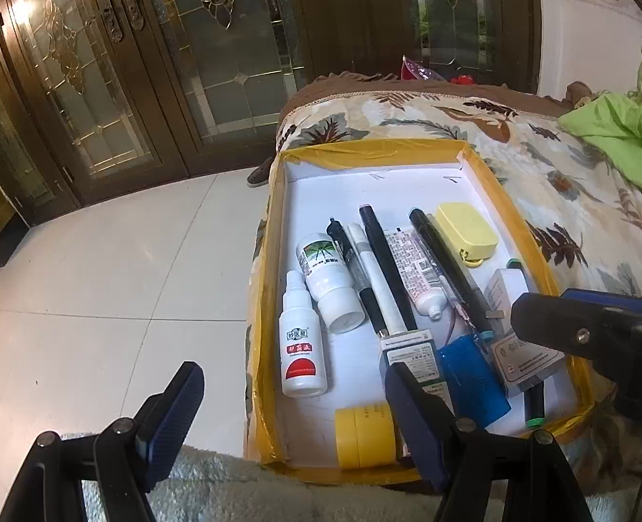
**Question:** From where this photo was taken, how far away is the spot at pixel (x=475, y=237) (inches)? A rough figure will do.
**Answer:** I'd estimate 9 inches.

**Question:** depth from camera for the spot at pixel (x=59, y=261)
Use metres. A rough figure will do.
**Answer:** Looks like 1.07 metres.

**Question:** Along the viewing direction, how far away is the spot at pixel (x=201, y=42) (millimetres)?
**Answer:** Roughly 842 millimetres from the viewpoint.

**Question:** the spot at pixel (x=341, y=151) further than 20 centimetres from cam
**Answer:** Yes

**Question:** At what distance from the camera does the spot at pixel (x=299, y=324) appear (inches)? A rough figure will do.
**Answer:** About 8 inches from the camera.

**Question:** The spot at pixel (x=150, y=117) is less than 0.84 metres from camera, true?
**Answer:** No

